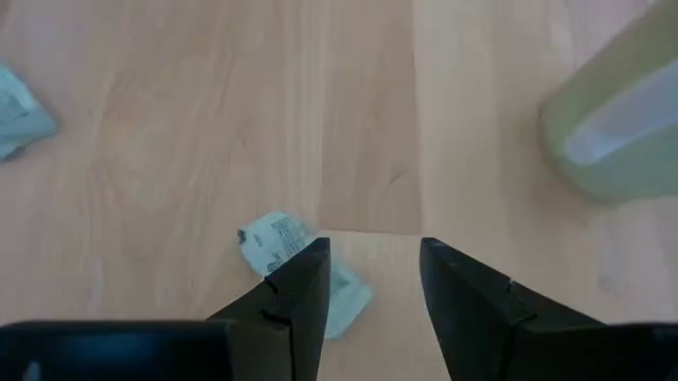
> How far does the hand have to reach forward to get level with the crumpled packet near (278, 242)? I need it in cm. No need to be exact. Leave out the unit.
3
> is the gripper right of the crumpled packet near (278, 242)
yes
